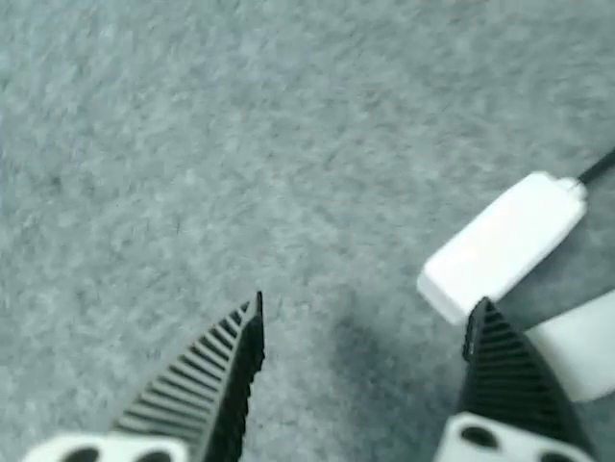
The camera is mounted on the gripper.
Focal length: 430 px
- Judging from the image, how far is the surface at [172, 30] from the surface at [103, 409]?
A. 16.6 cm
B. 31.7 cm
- A
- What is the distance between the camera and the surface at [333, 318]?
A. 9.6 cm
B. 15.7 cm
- B
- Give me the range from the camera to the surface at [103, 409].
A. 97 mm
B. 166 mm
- B
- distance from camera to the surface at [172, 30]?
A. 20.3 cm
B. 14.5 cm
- A
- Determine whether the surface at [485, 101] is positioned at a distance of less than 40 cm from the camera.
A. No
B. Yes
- B
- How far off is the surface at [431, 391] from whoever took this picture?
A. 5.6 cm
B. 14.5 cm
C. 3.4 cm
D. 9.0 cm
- B
